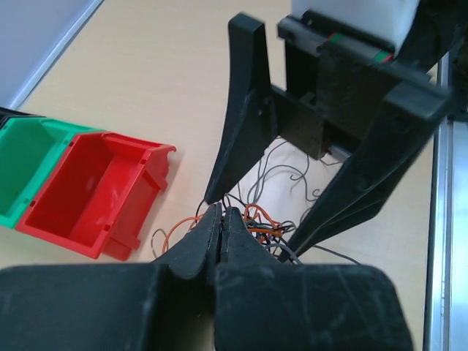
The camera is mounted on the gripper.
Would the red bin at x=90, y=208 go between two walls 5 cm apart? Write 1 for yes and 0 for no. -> 0
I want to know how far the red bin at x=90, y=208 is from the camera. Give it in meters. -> The red bin at x=90, y=208 has a depth from the camera of 0.420 m.
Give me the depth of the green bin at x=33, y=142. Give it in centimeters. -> From the lens, the green bin at x=33, y=142 is about 44.8 cm away.
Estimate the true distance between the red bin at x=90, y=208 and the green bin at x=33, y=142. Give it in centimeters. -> Between the red bin at x=90, y=208 and the green bin at x=33, y=142, the distance is 14.9 cm.
